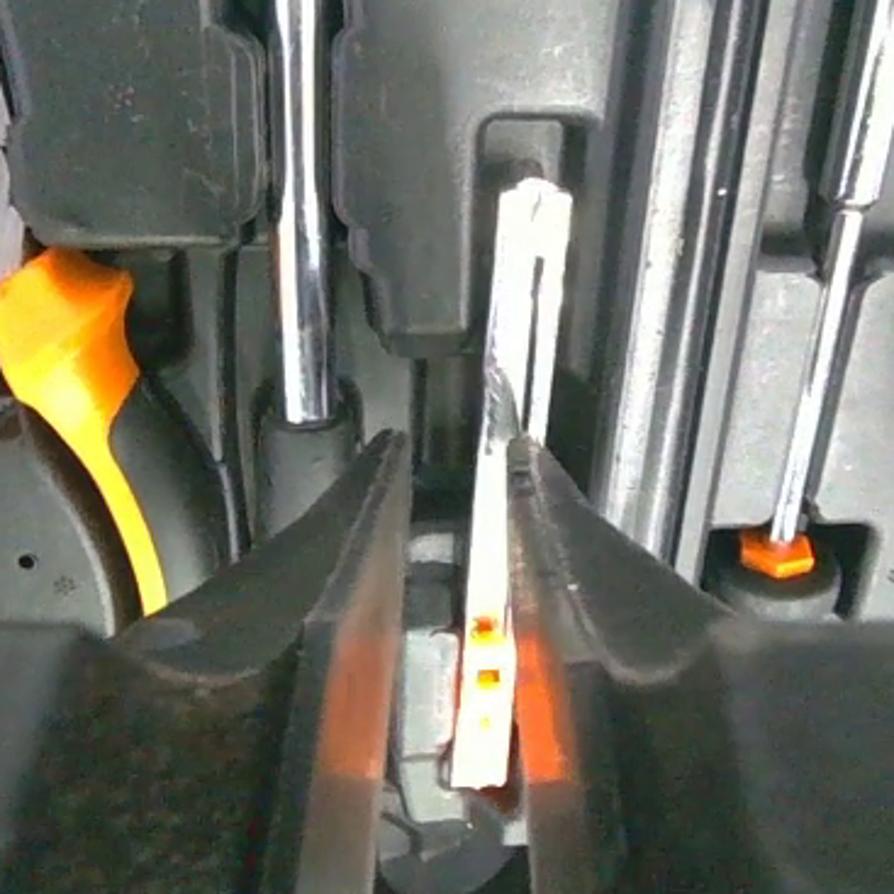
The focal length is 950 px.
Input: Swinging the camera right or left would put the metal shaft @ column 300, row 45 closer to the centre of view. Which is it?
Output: left
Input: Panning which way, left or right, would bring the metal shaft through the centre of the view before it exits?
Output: left
